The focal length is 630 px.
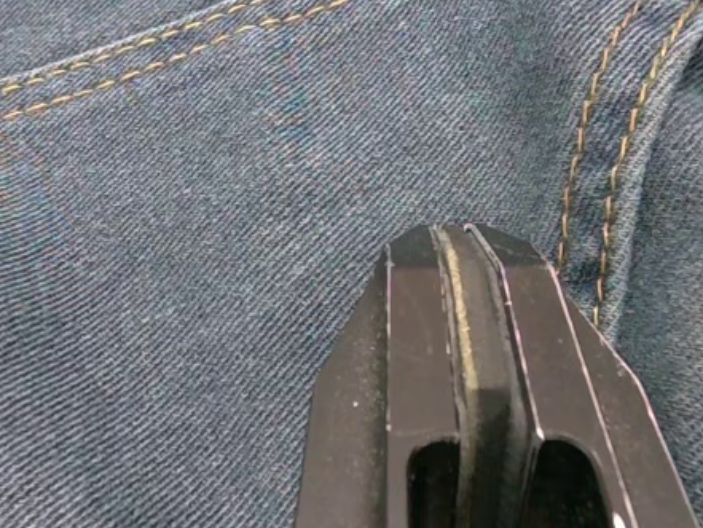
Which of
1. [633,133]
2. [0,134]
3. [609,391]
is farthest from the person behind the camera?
[0,134]

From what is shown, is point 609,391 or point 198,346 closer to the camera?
point 609,391

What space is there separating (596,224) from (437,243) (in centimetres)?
2.3

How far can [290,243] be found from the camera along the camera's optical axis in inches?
3.89

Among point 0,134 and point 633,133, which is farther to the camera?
point 0,134

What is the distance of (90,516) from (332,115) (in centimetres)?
6.9

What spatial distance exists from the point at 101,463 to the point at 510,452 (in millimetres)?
61

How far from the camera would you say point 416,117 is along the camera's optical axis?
0.10 meters

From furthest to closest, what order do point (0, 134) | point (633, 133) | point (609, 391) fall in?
point (0, 134) > point (633, 133) > point (609, 391)

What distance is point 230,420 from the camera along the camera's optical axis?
9.4 centimetres

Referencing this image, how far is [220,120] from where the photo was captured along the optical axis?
0.357 feet

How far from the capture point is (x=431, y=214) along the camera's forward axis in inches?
3.76

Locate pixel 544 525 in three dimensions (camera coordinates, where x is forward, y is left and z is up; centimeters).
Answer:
(6.1, -1.9, -2.5)

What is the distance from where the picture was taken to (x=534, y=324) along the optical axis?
64mm

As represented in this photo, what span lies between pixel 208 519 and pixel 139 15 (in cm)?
8.8

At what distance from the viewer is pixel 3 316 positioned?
10.2 centimetres

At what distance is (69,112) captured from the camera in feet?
0.36

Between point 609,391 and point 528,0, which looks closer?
point 609,391

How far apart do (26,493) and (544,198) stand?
0.269 feet

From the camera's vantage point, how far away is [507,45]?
0.10m

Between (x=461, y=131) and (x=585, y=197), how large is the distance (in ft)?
0.08

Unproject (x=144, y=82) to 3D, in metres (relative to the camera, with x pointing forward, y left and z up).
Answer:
(0.112, 0.036, 0.032)

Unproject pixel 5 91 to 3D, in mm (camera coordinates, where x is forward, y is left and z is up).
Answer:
(115, 61, 30)
